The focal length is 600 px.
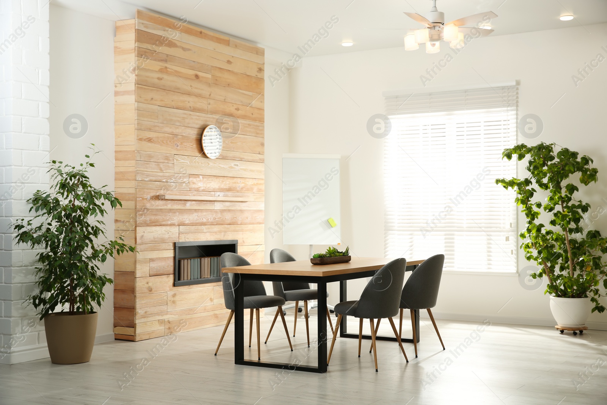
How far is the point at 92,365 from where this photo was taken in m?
4.56

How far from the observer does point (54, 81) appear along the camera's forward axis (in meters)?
5.15

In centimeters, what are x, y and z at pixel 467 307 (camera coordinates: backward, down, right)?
(-676, 118, 185)

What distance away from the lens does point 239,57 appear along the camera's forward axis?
675 cm

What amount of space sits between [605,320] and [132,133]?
16.6 ft

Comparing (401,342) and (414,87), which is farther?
(414,87)

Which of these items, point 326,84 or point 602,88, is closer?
point 602,88

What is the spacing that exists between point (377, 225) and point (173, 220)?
263 cm

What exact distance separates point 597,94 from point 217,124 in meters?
4.03

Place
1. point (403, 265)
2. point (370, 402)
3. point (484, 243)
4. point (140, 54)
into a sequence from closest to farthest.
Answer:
point (370, 402)
point (403, 265)
point (140, 54)
point (484, 243)

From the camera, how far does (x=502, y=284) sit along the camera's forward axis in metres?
6.61

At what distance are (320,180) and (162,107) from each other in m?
2.25

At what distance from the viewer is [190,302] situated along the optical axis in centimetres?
611

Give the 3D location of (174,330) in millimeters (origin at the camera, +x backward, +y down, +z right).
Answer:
(-5895, 1266, -1275)

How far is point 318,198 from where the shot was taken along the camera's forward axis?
7234 millimetres

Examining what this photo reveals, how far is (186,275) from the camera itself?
19.9 feet

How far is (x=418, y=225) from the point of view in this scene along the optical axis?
7.09m

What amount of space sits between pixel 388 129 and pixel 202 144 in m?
2.37

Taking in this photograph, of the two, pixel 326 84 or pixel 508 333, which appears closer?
pixel 508 333

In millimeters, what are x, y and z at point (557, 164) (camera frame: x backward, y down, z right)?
(-5945, -374, 2532)

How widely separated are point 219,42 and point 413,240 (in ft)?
10.4

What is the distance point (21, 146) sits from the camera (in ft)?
15.4

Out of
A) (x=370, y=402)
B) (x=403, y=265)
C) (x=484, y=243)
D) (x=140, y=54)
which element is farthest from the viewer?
(x=484, y=243)
